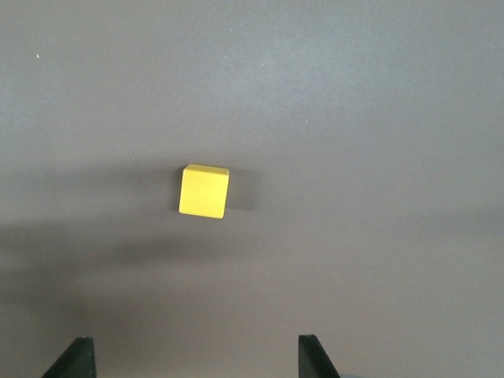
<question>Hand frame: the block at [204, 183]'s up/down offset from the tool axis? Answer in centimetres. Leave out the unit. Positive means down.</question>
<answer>-7.0</answer>
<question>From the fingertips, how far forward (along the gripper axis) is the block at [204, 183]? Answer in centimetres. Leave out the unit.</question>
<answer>22.5</answer>
